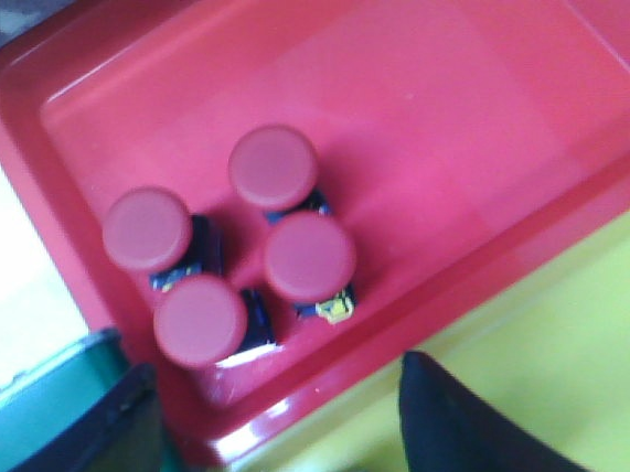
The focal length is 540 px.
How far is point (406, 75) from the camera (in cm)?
30.5
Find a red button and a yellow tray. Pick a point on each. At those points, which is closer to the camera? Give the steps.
Red button: at (310, 253), depth ≈ 21.5 cm
Yellow tray: at (543, 352), depth ≈ 26.8 cm
Compare the depths: 21.5 < 26.8
Closer: red button
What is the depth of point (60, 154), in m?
0.33
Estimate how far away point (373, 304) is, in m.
0.28
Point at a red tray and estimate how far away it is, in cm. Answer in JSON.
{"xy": [467, 121], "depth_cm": 29.4}
